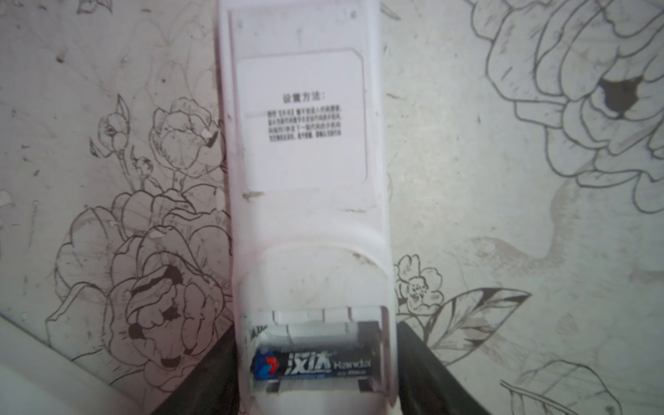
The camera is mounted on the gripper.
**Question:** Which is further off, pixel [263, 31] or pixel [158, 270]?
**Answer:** pixel [158, 270]

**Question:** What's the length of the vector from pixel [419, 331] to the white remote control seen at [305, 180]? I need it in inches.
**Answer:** 3 in

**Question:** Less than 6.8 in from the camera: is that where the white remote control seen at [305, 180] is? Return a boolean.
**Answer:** true

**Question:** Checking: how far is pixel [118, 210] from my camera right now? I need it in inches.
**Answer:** 4 in

